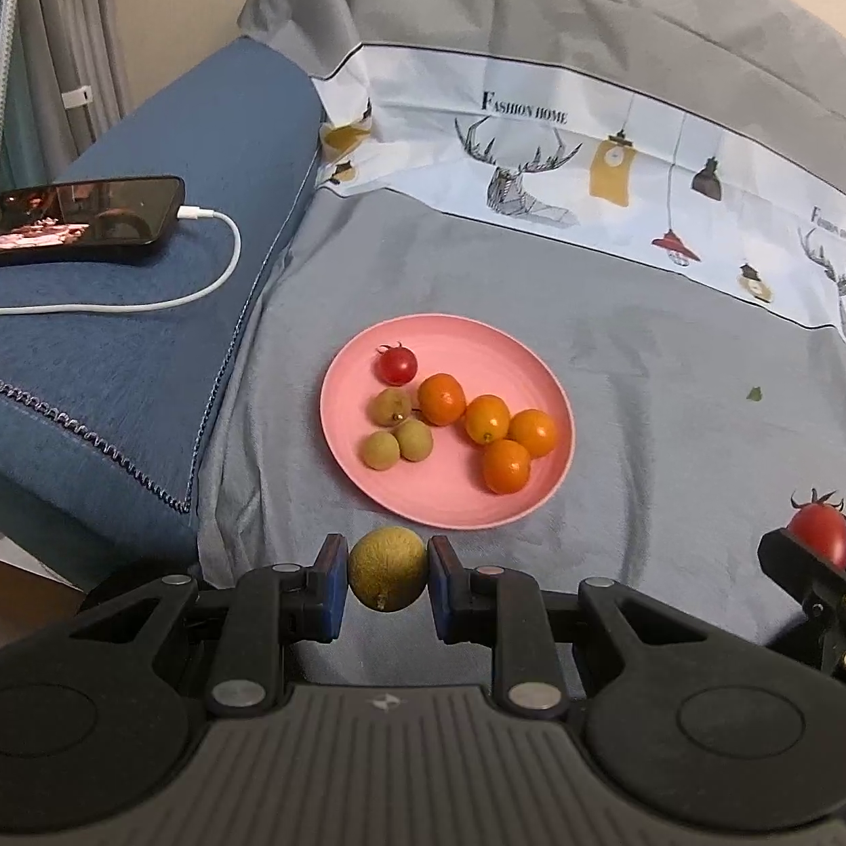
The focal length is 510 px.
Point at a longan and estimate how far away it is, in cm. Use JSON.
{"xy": [388, 569], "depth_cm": 12.8}
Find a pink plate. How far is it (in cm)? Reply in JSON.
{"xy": [512, 494], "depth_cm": 36.7}
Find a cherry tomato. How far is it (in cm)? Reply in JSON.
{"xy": [396, 365], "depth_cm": 40.5}
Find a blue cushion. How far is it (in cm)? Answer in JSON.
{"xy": [132, 352], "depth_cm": 25.3}
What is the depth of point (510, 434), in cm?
37.8
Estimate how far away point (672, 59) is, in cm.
48.8
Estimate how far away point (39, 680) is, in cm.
5.2
